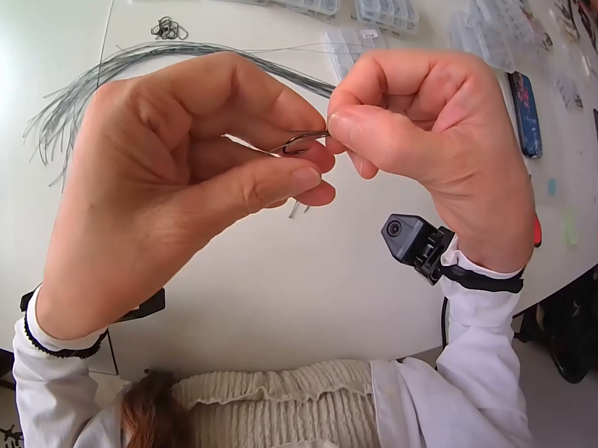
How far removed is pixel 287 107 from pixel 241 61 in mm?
22

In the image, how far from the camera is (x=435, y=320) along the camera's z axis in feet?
1.12

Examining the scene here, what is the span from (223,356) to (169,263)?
21.7 centimetres

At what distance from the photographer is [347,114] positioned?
95 mm

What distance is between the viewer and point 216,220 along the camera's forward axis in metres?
0.09

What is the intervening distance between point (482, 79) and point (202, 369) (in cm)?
30.5

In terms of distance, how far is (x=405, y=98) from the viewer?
11.1 centimetres

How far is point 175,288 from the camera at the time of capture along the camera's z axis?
234 mm

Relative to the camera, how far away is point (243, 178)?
92mm

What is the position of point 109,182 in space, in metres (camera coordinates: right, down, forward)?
(-0.052, -0.011, 0.067)

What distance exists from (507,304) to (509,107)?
0.30 m

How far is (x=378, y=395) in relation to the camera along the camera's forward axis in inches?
7.63

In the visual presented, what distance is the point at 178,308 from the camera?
0.780ft

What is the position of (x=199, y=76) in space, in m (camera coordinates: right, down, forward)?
(-0.028, -0.044, 0.075)

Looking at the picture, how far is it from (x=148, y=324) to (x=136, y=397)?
3.63 inches

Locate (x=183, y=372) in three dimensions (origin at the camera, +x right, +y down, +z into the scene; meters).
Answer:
(-0.107, 0.147, 0.240)

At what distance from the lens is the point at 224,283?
0.809ft
